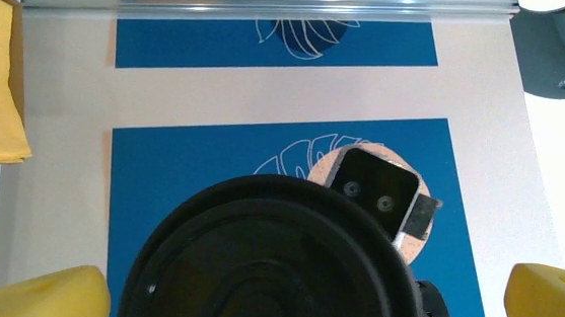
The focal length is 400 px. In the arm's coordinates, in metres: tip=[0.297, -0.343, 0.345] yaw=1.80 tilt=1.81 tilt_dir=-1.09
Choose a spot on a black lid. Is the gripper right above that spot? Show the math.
Black lid: at (268, 280)
Going straight down, the gripper lands at: (305, 285)
Error right in the picture ≈ -0.008 m
Error up in the picture ≈ 0.002 m
Picture right, in the arm's axes = (cos(yaw), sin(yaw)) = (cos(1.80), sin(1.80)) = (-0.227, 0.974)
Picture up, in the arm's axes = (-sin(yaw), cos(yaw)) = (-0.974, -0.227)
Move = error right · picture right + error up · picture up = -0.008 · (-0.227, 0.974) + 0.002 · (-0.974, -0.227) = (0.000, -0.008) m
Target = tip + move = (0.297, -0.343) + (0.000, -0.008) = (0.297, -0.351) m
Distance to move = √(0.000² + (-0.008)²) = 0.008 m
Lined up (within 0.02 m)? 0.008 < 0.02, so yes
